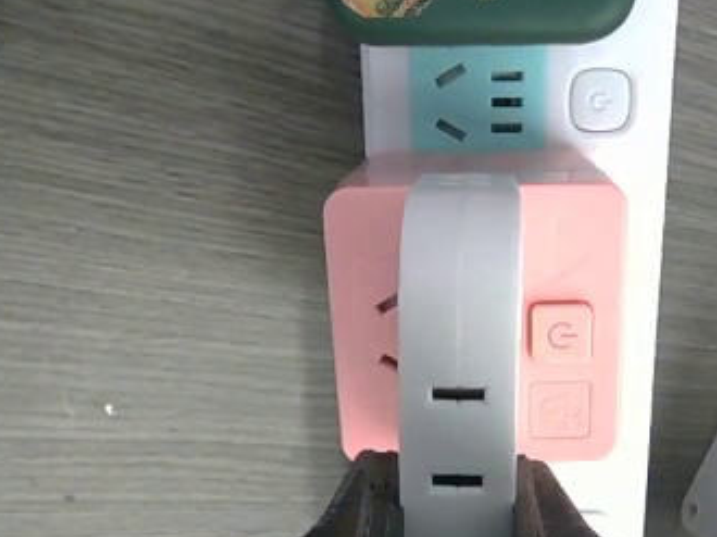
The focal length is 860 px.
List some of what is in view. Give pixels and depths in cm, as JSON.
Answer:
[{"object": "grey plug", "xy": [459, 335], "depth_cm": 11.6}, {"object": "pink adapter", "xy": [361, 357], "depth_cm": 17.8}, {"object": "white power strip", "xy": [652, 161], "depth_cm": 19.3}]

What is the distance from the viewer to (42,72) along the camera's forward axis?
0.732 ft

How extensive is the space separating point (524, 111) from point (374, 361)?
2.67 inches

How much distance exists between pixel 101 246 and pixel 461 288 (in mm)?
147

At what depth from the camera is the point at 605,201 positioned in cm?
16.1

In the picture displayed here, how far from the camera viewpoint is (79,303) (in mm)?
239

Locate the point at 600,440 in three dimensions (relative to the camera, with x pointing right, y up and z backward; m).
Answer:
(0.050, -0.035, -0.169)

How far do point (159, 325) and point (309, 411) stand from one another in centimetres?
5.5

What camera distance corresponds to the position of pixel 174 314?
24.9 centimetres

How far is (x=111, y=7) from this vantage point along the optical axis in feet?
0.737

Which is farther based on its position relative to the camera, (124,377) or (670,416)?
(670,416)

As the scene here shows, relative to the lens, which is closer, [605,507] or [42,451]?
[605,507]

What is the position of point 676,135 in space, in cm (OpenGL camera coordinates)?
(11.1, 4.7, -29.3)

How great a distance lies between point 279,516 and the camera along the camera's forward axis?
0.910ft

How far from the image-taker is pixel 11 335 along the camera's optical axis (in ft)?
0.773

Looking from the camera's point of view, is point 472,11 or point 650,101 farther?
point 650,101

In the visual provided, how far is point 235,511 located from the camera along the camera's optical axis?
271mm

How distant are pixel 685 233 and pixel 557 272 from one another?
0.538 feet
